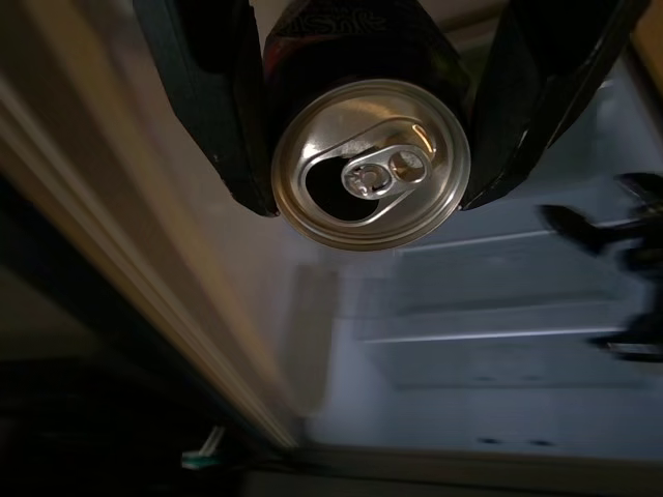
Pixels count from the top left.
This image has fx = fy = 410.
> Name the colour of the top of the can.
Silver
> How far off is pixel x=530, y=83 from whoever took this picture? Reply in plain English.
The depth of pixel x=530, y=83 is 6.7 cm.
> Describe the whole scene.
A gripper with dark jaws holds an opened drink can, with its top facing the camera. Behind it is a blurry, pale interior with shelf-like or drawer-like panels, which looks like an open refrigerator. The lower left is very dark, and another dark, blurry mechanical-looking object shows at the right edge.
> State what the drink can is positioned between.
The can is between the two dark jaws of the gripper.
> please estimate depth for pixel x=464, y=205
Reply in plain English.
From the viewpoint of this photo, pixel x=464, y=205 is 9.5 cm away.
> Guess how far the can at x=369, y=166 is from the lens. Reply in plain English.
The camera is separated from the can at x=369, y=166 by 8.6 cm.
